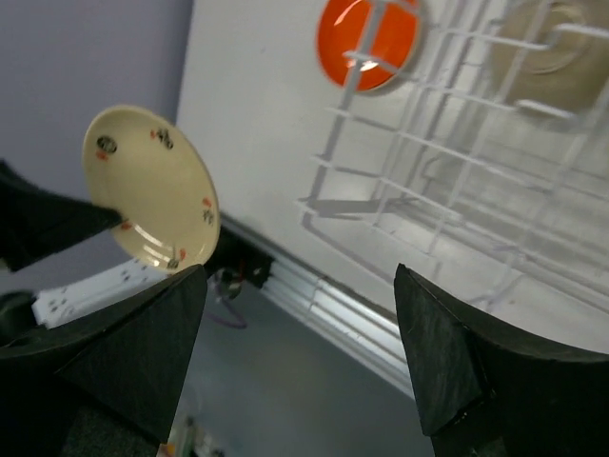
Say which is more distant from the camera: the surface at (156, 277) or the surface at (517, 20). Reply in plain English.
The surface at (156, 277) is further.
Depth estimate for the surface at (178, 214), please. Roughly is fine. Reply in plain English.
Its depth is about 35cm.
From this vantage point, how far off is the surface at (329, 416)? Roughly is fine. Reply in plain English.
Estimated at 64cm.
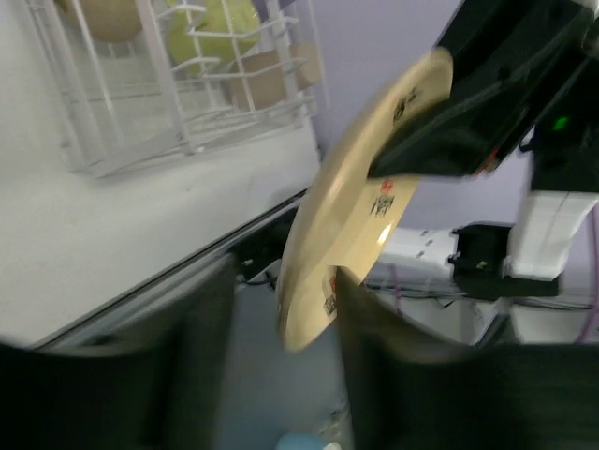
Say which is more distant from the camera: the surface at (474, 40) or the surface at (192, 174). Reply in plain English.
The surface at (192, 174) is further.
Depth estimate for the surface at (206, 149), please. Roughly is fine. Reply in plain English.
Its depth is about 60cm.
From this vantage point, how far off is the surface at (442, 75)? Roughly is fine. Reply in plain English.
Estimated at 16cm.
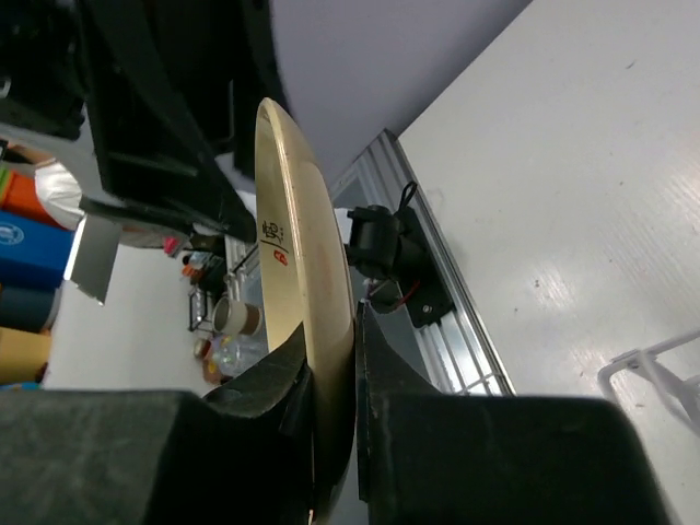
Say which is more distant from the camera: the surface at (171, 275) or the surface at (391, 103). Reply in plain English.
The surface at (171, 275) is further.
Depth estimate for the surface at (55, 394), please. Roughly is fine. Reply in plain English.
Its depth is about 3cm.
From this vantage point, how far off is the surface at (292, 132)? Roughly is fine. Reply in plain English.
Estimated at 12cm.
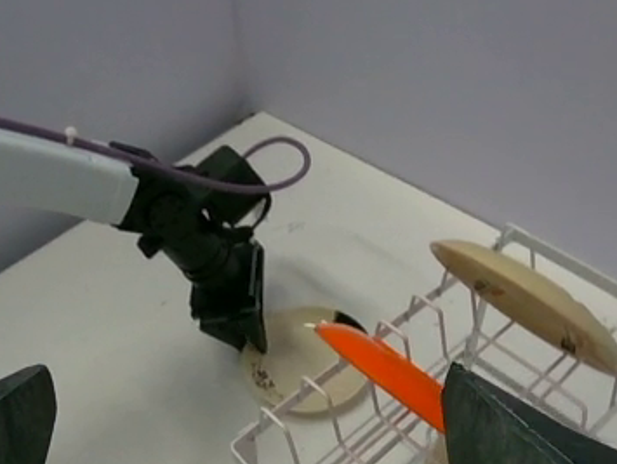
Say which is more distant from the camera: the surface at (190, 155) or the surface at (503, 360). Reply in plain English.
The surface at (190, 155) is further.
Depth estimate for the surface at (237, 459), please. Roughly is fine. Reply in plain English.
Its depth is about 44cm.
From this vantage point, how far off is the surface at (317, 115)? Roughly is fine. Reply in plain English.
Estimated at 109cm.
